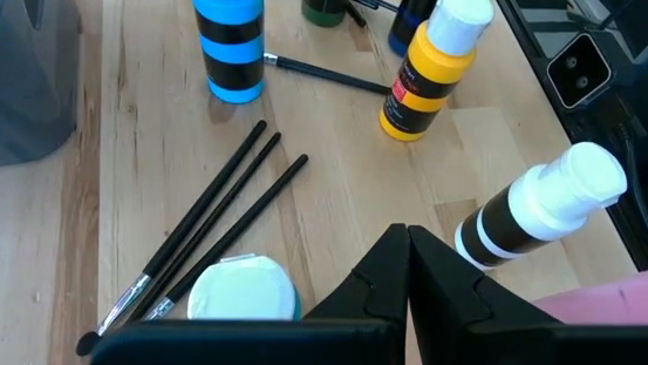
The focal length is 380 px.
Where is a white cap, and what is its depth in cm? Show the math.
Location: (462, 15)
Endpoints: (436, 5), (480, 34)
Span in the image = √((480 − 436)² + (34 − 5)²) = 53 px
Actual span ≈ 2.5 cm
Distance from the camera = focal length × actual span / span in the image = 380 × 2.5 / 53 = 17.9 cm
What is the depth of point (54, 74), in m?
0.182
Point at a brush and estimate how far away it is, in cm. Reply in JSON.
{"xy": [236, 157], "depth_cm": 21.9}
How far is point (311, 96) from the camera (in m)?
0.254
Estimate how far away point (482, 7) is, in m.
0.179
